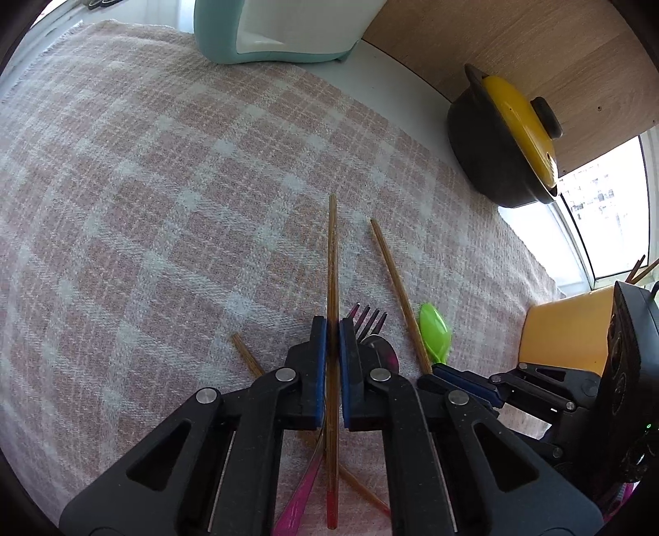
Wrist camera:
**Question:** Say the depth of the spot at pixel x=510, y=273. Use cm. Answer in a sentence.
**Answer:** In camera coordinates, the spot at pixel x=510, y=273 has a depth of 23.4 centimeters.

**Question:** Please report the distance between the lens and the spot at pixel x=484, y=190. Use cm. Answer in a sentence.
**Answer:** The spot at pixel x=484, y=190 appears at a camera distance of 23.0 centimeters.

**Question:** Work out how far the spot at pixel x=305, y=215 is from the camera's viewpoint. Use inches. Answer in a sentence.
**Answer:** The camera is separated from the spot at pixel x=305, y=215 by 5.7 inches.

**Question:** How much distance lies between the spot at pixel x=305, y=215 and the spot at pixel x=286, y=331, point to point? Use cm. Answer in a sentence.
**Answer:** The straight-line distance between the spot at pixel x=305, y=215 and the spot at pixel x=286, y=331 is 6.6 centimeters.

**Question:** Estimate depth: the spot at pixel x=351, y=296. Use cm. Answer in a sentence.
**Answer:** The distance from the camera to the spot at pixel x=351, y=296 is 14.7 centimeters.

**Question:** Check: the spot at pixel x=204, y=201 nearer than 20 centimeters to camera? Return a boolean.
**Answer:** True

